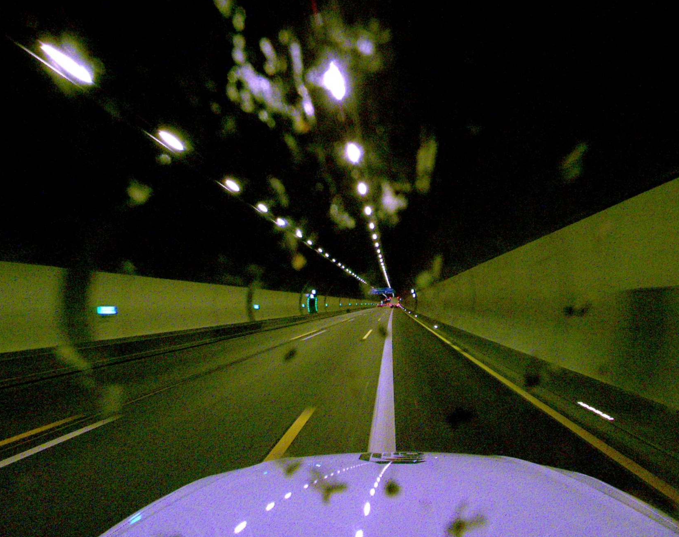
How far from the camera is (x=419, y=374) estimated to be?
8.19m

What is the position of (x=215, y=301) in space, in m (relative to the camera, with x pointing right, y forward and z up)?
(-8.87, 30.35, -2.50)

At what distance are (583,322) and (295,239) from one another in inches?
1188

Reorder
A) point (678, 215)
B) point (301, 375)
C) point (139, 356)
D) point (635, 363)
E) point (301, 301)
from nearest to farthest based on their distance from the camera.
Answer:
point (678, 215), point (635, 363), point (301, 375), point (139, 356), point (301, 301)

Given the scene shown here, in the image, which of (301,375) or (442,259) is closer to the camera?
(301,375)

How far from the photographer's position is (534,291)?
1037cm

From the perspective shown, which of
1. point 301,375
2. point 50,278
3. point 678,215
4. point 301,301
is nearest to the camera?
point 678,215

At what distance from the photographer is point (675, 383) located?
4.60 meters

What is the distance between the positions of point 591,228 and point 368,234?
30.1 meters

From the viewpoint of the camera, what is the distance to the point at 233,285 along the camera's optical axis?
108ft

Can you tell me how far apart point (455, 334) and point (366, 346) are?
5.56 meters

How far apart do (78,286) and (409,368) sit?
49.6ft

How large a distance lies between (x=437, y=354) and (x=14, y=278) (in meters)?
14.5

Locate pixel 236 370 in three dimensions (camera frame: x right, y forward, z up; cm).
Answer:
(-232, 935, -234)

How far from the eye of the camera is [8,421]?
565 centimetres

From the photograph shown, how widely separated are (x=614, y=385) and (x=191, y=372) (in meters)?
8.38

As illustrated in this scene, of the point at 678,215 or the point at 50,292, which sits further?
the point at 50,292

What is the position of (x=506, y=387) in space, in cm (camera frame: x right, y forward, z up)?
(295, 654, -206)

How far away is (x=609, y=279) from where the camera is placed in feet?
21.5

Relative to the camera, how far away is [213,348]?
14.3 m

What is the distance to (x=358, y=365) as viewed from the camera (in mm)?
9528

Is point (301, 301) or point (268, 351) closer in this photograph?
point (268, 351)

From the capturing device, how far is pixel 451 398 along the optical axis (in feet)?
19.7
